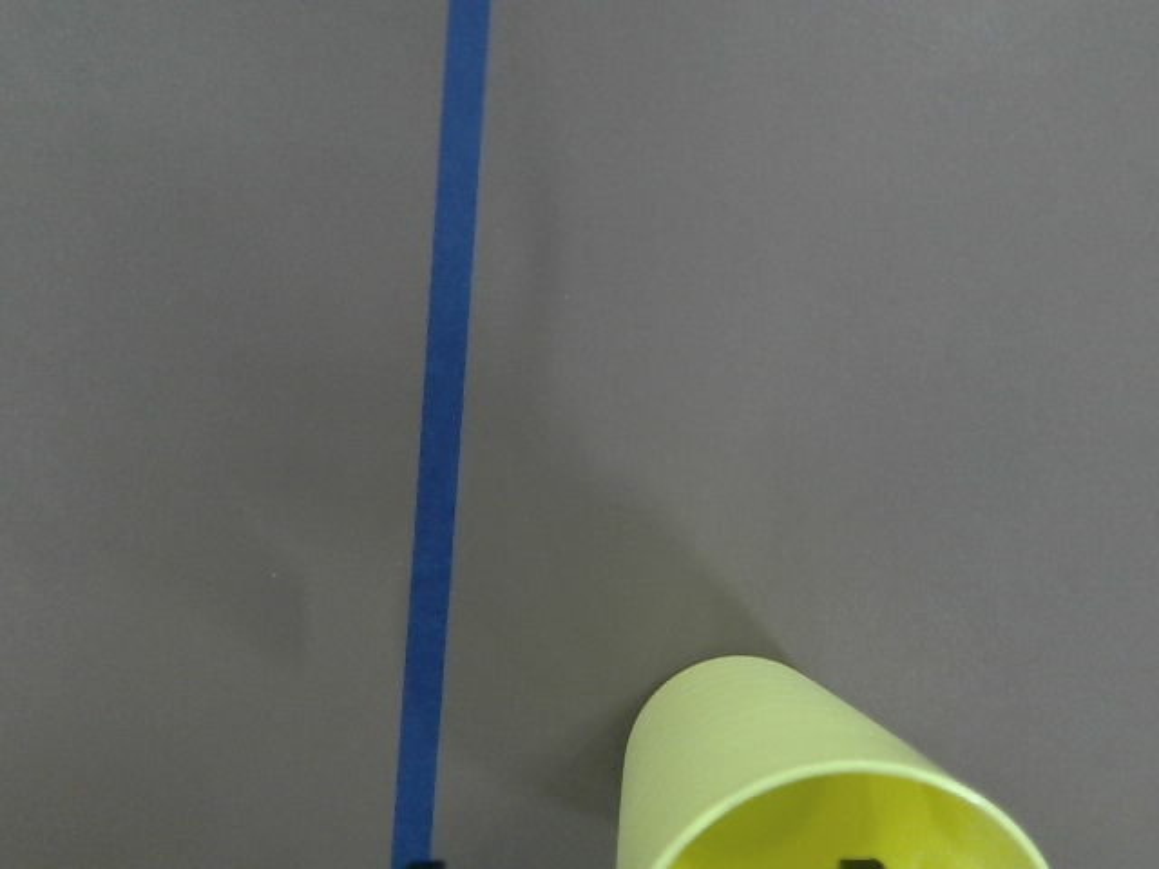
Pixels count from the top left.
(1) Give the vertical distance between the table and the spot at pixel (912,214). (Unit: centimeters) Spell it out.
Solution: Zero centimetres.
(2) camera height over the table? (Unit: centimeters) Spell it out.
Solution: Twenty-one centimetres.
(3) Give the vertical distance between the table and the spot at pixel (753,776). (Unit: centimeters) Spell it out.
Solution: Seven centimetres.
